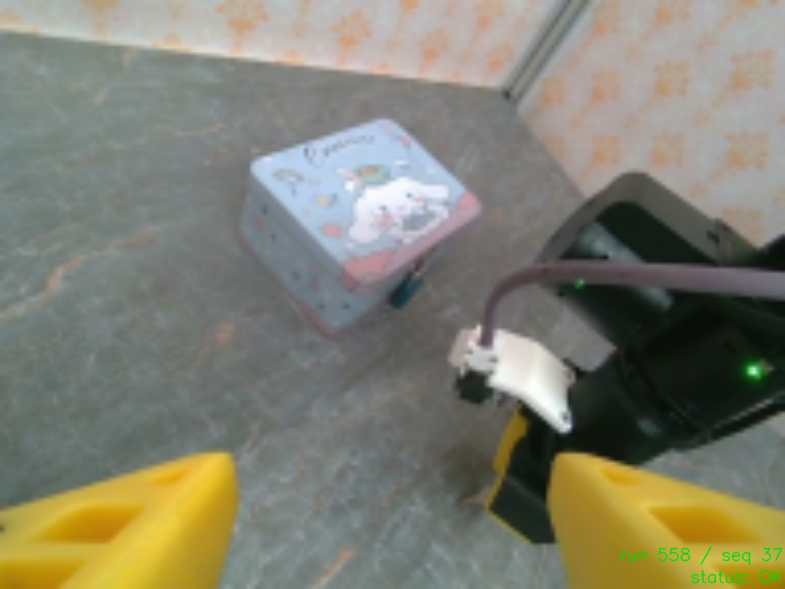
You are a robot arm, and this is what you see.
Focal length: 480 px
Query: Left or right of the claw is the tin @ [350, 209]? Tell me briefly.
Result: Going by the photo, left.
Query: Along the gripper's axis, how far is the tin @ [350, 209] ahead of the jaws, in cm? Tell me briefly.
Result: About 28.4 cm along the axis.
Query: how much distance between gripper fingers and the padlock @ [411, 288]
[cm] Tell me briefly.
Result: Close to 32.4 cm.
